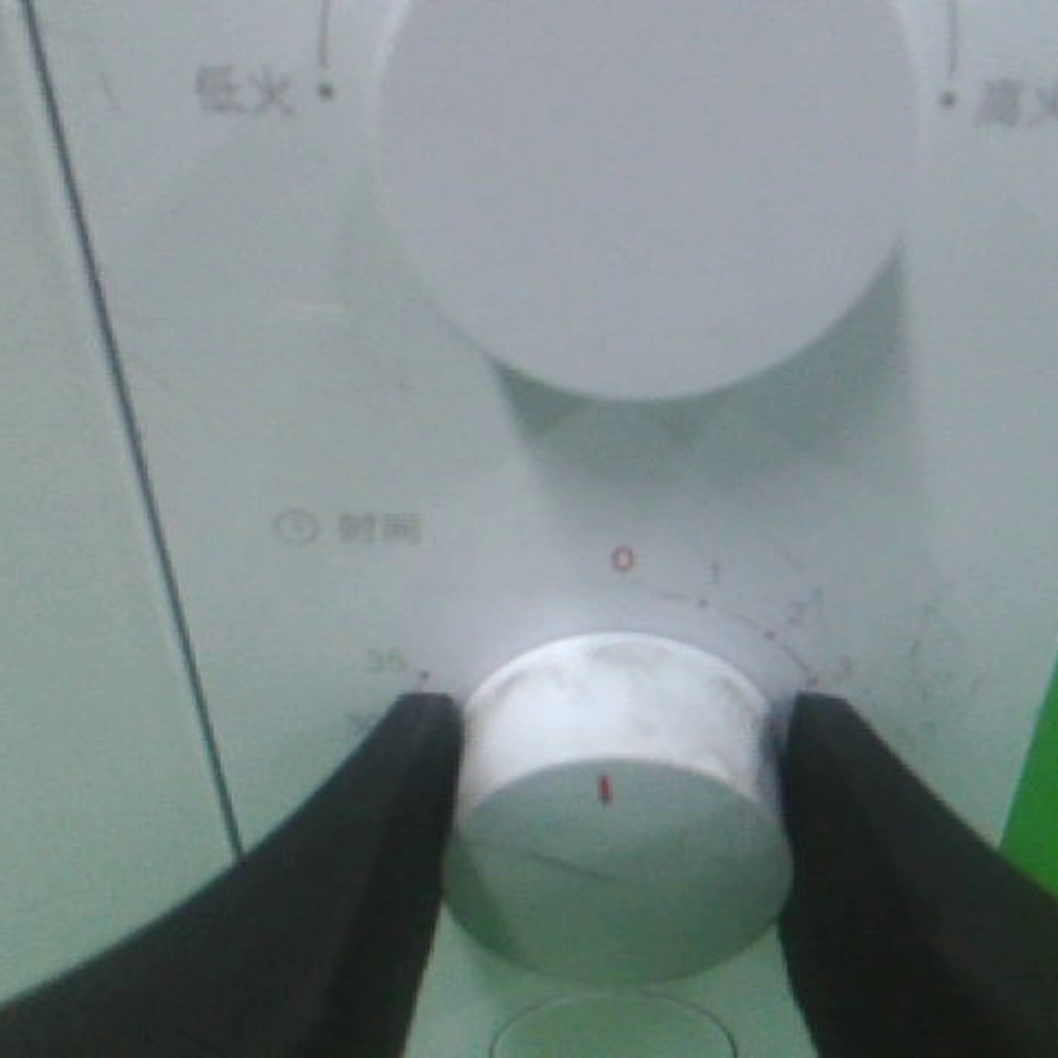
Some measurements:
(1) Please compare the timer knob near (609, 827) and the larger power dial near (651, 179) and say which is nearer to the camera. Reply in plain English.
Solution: Comparing the timer knob near (609, 827) with the larger power dial near (651, 179), the nearer to the camera is the larger power dial.
